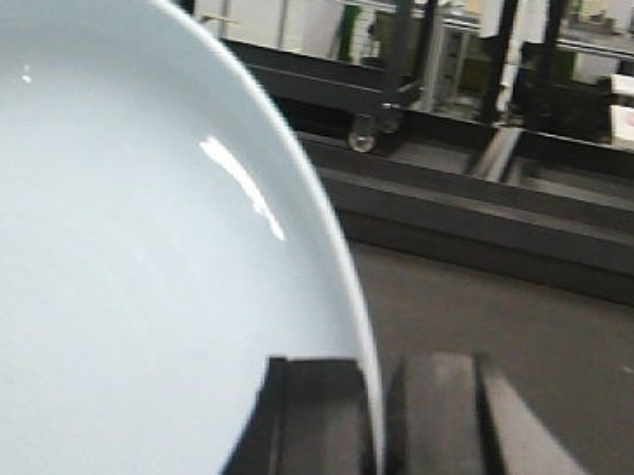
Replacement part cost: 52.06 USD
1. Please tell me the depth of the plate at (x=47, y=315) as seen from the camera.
16.7 centimetres
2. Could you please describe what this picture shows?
A smooth, shiny, pale blue-white rounded object, which looks like a plate or bowl, is held close to the camera by dark gripper fingers, with a grey floor and dark metal frames on caster wheels behind it.
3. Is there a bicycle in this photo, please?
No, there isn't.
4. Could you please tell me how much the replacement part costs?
The replacement part costs 52.06 USD.
